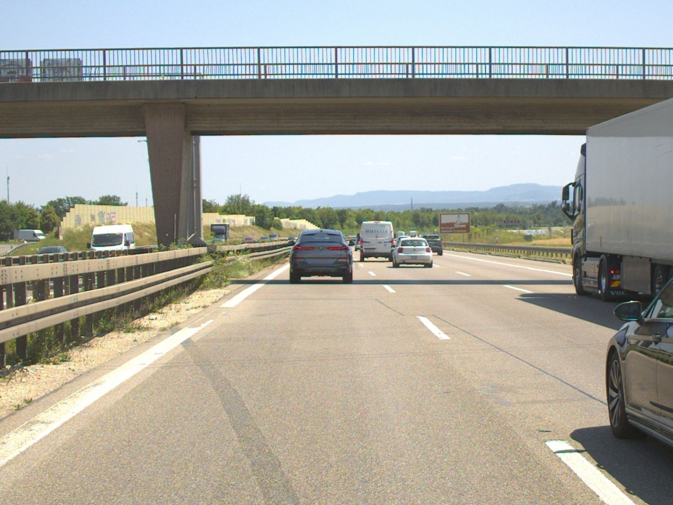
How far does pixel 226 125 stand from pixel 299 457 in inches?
1543

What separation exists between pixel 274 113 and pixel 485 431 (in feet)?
124

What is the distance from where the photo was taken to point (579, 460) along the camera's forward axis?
427 inches

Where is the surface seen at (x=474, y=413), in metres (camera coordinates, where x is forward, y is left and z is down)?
(13.73, -1.21, 1.40)

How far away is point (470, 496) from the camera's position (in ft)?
30.5

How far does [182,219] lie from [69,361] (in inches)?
1225

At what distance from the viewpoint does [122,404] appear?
567 inches

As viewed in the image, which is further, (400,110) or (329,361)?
(400,110)

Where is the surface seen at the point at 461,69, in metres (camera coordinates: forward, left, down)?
(48.55, -3.89, -5.64)

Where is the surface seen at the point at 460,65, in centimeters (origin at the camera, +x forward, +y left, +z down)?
(5323, -420, -631)

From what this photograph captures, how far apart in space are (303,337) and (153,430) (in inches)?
458

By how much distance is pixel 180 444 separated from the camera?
38.5 feet

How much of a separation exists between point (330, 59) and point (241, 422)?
119 ft

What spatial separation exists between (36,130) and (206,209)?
1055 centimetres

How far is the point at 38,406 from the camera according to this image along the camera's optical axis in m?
14.3

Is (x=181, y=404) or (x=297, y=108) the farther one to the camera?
(x=297, y=108)

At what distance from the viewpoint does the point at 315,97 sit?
4856cm

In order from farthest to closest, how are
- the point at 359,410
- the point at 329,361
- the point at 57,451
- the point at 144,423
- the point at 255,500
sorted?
the point at 329,361
the point at 359,410
the point at 144,423
the point at 57,451
the point at 255,500

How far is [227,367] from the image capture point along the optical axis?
18.5 metres

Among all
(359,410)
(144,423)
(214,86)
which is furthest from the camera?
(214,86)

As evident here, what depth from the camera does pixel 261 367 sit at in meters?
18.5

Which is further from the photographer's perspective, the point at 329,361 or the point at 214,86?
the point at 214,86

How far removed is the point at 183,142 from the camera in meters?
49.4
